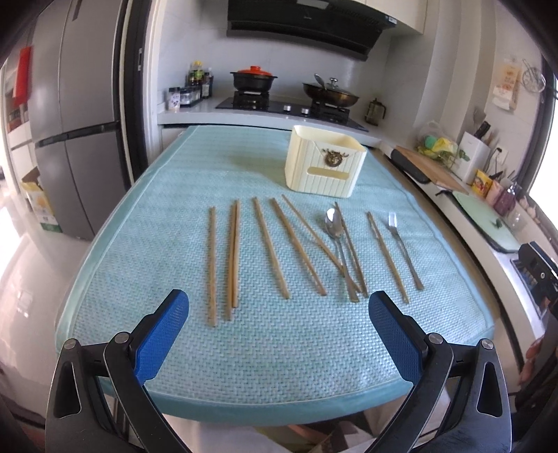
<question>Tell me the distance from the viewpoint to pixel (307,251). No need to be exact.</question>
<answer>34 centimeters</answer>
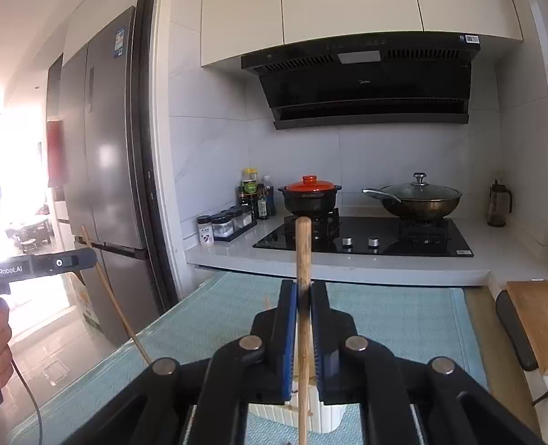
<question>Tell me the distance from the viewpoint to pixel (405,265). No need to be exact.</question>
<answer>72 centimeters</answer>
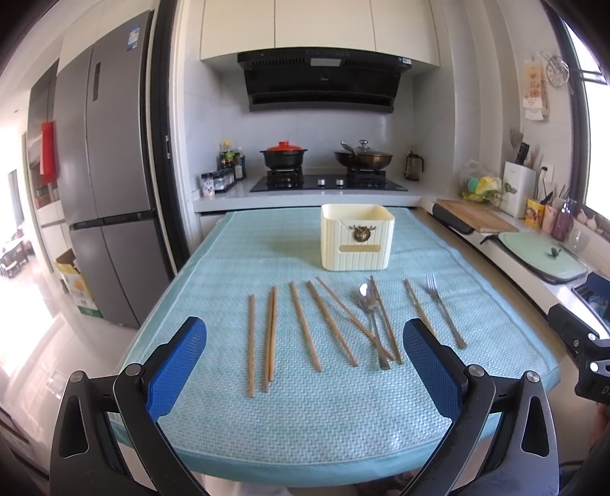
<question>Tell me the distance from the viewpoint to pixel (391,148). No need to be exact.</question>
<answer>136 centimeters</answer>
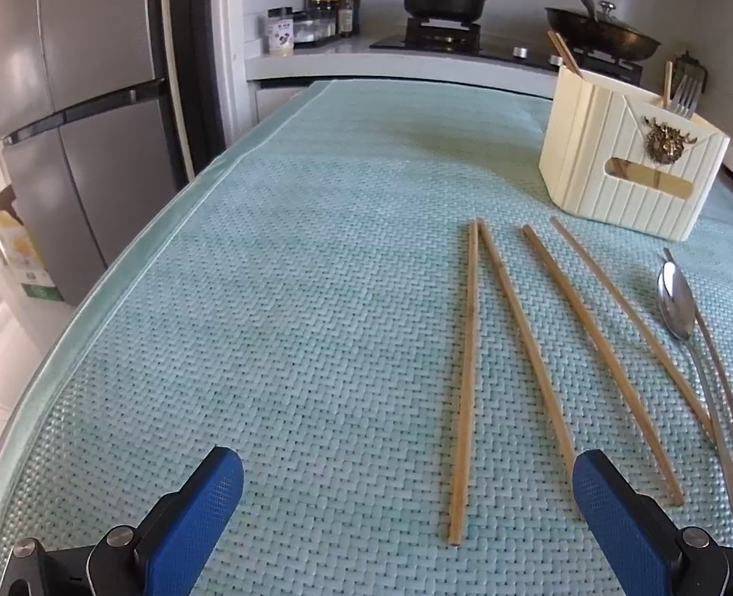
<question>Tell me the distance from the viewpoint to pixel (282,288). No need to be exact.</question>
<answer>25 centimeters</answer>
